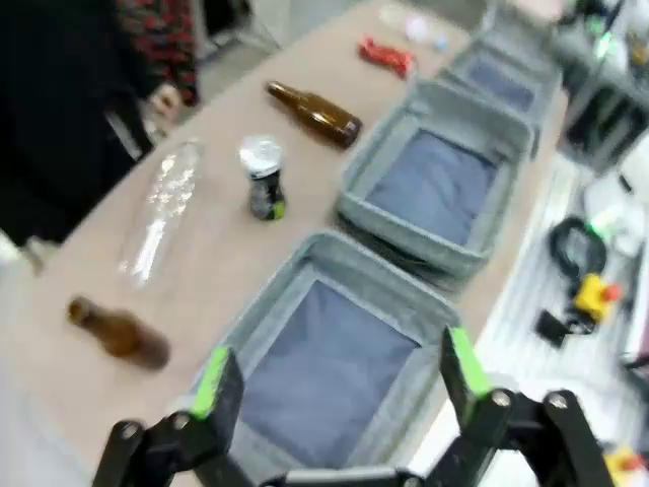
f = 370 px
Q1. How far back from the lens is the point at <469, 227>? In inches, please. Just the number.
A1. 21.1

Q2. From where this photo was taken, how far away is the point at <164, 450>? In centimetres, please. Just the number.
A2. 8.5

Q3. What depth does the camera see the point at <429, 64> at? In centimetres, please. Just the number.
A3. 72.3

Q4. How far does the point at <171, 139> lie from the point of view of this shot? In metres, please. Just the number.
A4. 0.588

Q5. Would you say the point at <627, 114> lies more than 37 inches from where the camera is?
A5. yes

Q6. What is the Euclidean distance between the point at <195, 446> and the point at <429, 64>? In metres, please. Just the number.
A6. 0.832

